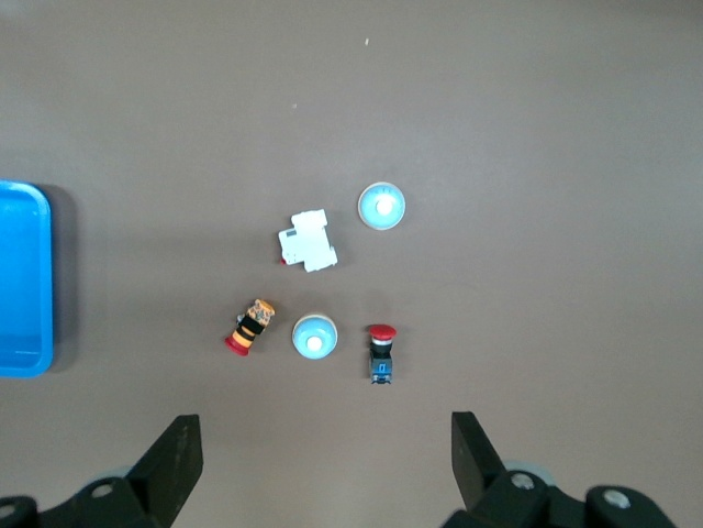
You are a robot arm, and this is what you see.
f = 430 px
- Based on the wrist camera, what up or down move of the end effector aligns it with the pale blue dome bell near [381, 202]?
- Up 9.5 centimetres
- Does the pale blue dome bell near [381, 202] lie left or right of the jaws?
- Right
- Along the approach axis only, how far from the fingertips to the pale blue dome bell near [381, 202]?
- 40.5 centimetres
